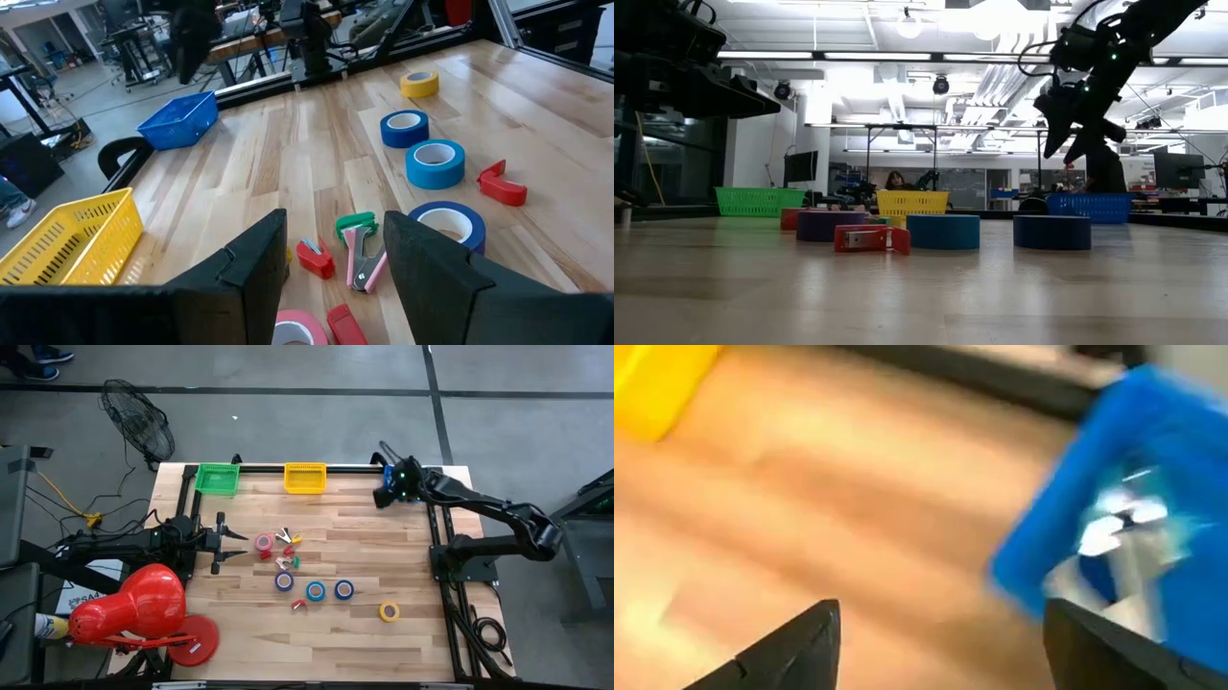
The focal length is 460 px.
Input: Determine whether the blue bin at [1214, 525] is within 70 mm of the end-effector fingertips.
Output: No.
